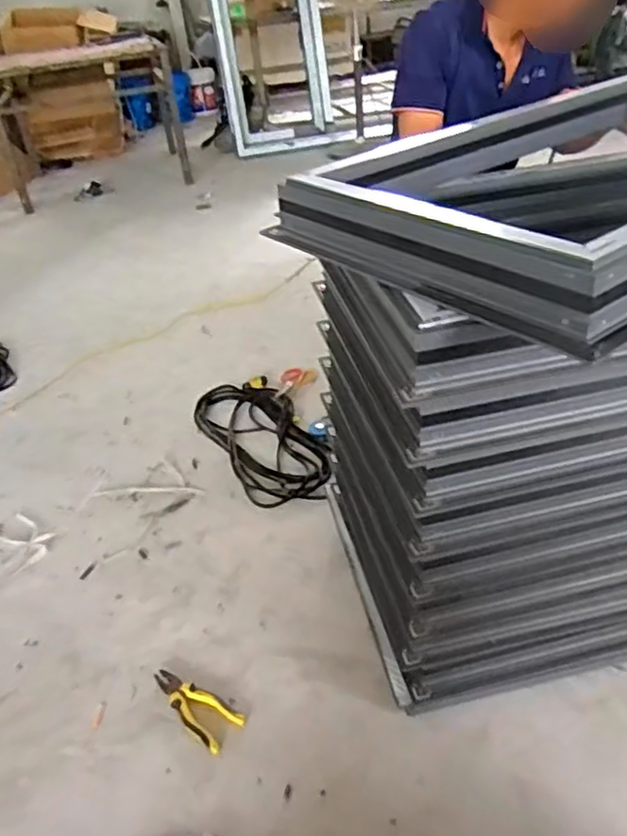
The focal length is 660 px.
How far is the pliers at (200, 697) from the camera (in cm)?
116.1
